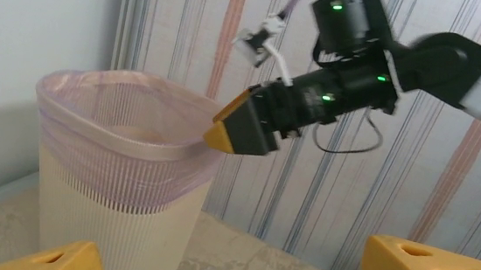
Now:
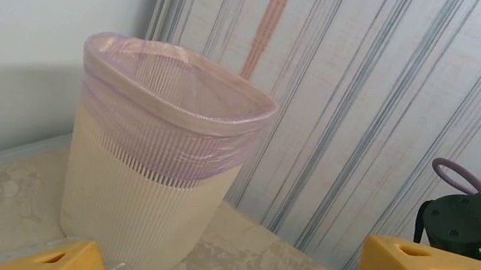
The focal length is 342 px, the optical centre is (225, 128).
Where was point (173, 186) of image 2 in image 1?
[139, 213]
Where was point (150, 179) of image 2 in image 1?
[115, 210]
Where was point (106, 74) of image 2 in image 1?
[58, 115]
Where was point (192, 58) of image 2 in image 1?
[153, 82]
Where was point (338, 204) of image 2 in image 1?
[318, 202]
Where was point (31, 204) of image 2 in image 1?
[10, 245]
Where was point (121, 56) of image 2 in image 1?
[79, 90]
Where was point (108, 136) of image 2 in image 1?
[69, 173]
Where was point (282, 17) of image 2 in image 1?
[240, 28]
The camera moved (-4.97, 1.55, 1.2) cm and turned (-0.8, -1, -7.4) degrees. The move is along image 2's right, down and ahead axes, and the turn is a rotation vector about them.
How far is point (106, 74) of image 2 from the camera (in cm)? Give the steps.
Same point in image 1: (58, 115)
Lens distortion: small
Without the rotation = (58, 115) rotated by (0.8, 1, 7.4) degrees = (68, 89)
Parallax in x = 68 - 106 = -38 px
Pixels from centre = 68 - 225 = -157 px
Depth = (focal length * move right - pixels from centre * move ahead) / parallax = (342 * (-4.97) - (-157) * 1.2) / (-38) = (-1699.74 - (-188.4)) / (-38) = -1511.34 / (-38) = 39.8 cm
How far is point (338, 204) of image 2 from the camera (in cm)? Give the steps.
Same point in image 1: (318, 202)
Lens distortion: small
Without the rotation = (318, 202) rotated by (0.8, 1, 7.4) degrees = (314, 209)
Parallax in x = 314 - 338 = -24 px
Pixels from centre = 314 - 225 = 89 px
Depth = (focal length * move right - pixels from centre * move ahead) / parallax = (342 * (-4.97) - 89 * 1.2) / (-24) = (-1699.74 - 106.8) / (-24) = -1806.54 / (-24) = 75.3 cm
